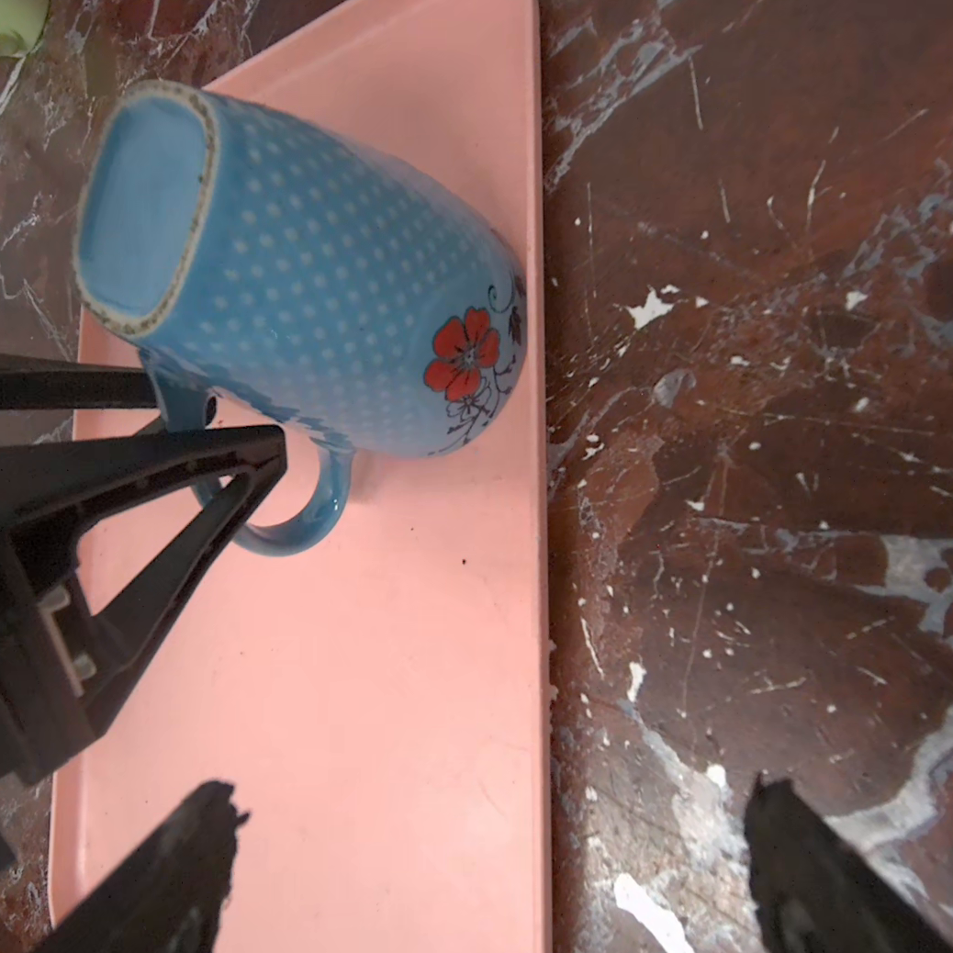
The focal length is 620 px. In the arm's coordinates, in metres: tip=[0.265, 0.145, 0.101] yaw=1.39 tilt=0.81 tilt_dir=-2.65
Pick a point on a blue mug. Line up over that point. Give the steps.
Blue mug: at (320, 284)
Going straight down, the gripper lands at: (658, 690)
Error right in the picture ≈ -0.048 m
Error up in the picture ≈ 0.093 m
Picture right, in the arm's axes = (cos(yaw), sin(yaw)) = (cos(1.39), sin(1.39)) = (0.180, 0.984)
Picture up, in the arm's axes = (-sin(yaw), cos(yaw)) = (-0.984, 0.180)
Move = error right × picture right + error up × picture up = -0.048 × (0.180, 0.984) + 0.093 × (-0.984, 0.180) = (-0.100, -0.030) m
Target = tip + move = (0.265, 0.145) + (-0.100, -0.030) = (0.165, 0.115) m
Length of the move = √((-0.100)² + (-0.030)²) = 0.104 m
Lined up before moving (within 0.02 m)? 0.104 ≥ 0.02, so no
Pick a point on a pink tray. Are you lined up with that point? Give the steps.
Pink tray: at (369, 712)
Going straight down, the gripper lands at: (658, 690)
Error right in the picture ≈ -0.102 m
Error up in the picture ≈ -0.018 m
Picture right, in the arm's axes = (cos(yaw), sin(yaw)) = (cos(1.39), sin(1.39)) = (0.180, 0.984)
Picture up, in the arm's axes = (-sin(yaw), cos(yaw)) = (-0.984, 0.180)
Move = error right × picture right + error up × picture up = -0.102 × (0.180, 0.984) + (-0.018) × (-0.984, 0.180) = (-0.001, -0.104) m
Target = tip + move = (0.265, 0.145) + (-0.001, -0.104) = (0.264, 0.041) m
Length of the move = √((-0.001)² + (-0.104)²) = 0.104 m
Lined up (within 0.02 m)? 0.104 ≥ 0.02, so no
